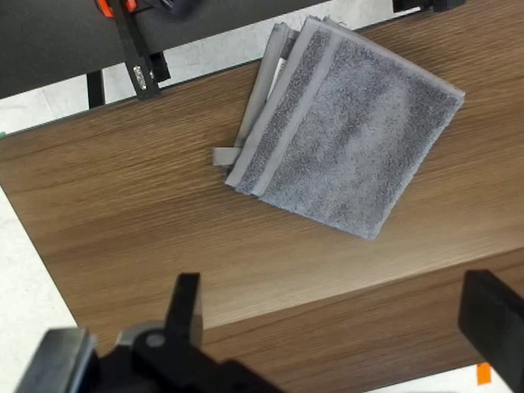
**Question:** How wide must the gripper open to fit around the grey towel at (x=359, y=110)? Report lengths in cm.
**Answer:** Maybe 16.6 centimetres.

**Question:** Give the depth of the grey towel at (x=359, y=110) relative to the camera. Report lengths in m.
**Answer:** The camera is 0.458 metres from the grey towel at (x=359, y=110).

